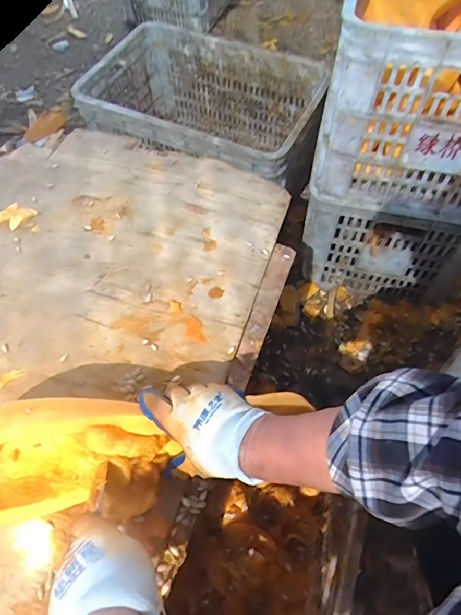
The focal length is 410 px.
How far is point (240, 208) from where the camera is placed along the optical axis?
2.360ft

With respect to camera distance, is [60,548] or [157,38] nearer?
[60,548]

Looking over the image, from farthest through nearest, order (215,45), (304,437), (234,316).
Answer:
(215,45) > (234,316) > (304,437)

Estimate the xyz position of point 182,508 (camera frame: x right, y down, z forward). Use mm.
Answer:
(-56, 234, 478)

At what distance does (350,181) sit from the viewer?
0.712 meters

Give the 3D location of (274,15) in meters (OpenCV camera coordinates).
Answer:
(0.183, -1.228, 1.727)

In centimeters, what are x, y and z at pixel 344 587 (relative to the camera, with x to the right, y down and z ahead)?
(13.1, 32.1, 47.1)

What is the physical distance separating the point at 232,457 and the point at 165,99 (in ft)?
4.025

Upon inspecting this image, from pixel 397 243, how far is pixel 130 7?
1599 mm

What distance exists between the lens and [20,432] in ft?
1.299

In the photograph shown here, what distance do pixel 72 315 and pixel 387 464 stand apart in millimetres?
470

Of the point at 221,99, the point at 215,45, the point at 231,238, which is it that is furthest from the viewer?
the point at 221,99

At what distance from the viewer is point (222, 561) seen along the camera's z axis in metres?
0.588

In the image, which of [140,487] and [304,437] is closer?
[304,437]

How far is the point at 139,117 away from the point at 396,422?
2.791 feet

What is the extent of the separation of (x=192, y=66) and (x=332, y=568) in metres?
1.240

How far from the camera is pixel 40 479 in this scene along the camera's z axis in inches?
18.03

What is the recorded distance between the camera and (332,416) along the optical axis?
0.362m

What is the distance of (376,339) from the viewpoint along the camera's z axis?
0.928 meters

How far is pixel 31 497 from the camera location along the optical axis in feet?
1.460

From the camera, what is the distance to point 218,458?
0.416 meters

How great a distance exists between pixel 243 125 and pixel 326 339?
73.5cm

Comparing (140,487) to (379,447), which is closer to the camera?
(379,447)
